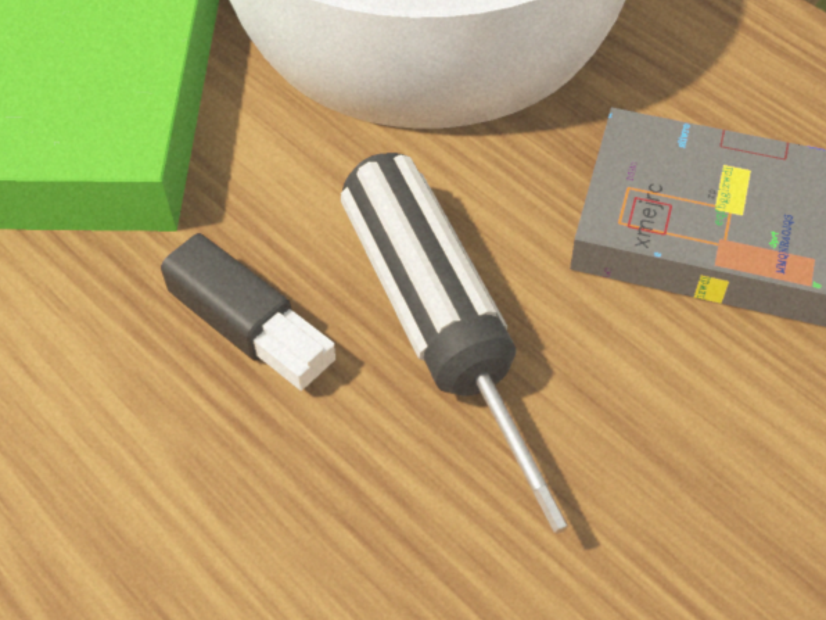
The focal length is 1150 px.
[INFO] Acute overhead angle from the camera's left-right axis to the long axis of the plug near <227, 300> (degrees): 42 deg
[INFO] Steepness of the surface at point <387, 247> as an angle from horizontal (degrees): 53 deg
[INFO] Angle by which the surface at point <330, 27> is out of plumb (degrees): 1 deg
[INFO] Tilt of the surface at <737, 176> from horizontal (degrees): 0 deg
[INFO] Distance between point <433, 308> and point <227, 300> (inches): 2 in
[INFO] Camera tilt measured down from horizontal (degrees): 55 deg
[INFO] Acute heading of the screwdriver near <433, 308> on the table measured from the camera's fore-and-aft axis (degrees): 21 deg
